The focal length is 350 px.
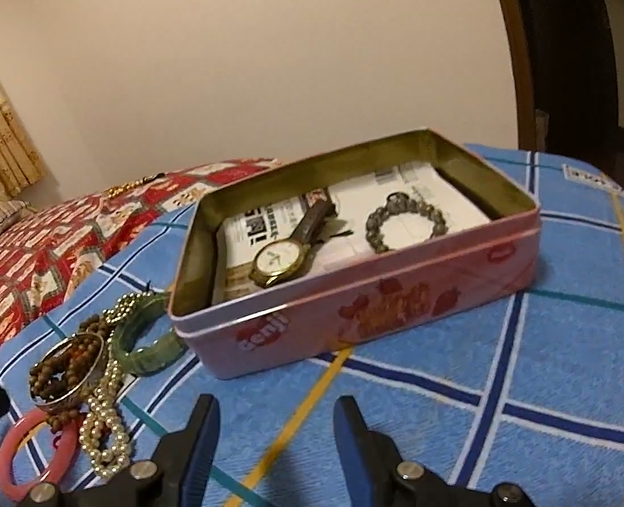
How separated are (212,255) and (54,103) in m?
2.351

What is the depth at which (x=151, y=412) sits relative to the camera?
0.163m

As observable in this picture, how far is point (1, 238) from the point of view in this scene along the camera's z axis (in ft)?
3.674

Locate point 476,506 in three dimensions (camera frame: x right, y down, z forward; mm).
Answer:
(41, 56, 58)

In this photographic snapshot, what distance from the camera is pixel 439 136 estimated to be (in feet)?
0.819

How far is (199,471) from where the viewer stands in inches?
2.91

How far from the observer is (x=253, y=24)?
45.64 inches

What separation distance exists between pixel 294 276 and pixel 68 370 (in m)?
0.171

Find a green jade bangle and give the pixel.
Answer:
[143, 350]

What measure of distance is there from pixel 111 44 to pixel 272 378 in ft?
6.565

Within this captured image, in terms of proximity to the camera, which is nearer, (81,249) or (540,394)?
(540,394)

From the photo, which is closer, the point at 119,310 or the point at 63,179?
the point at 119,310

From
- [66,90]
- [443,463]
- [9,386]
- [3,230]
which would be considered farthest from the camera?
[66,90]

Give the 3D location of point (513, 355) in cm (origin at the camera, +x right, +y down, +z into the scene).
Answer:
(9.8, 4.3, 14.1)

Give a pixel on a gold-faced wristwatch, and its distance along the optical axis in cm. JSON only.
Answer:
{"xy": [282, 260], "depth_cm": 23.0}

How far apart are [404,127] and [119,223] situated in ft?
3.596

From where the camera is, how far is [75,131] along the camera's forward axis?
1.838m

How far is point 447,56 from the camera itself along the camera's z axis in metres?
0.989

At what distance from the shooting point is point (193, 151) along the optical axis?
66.67 inches
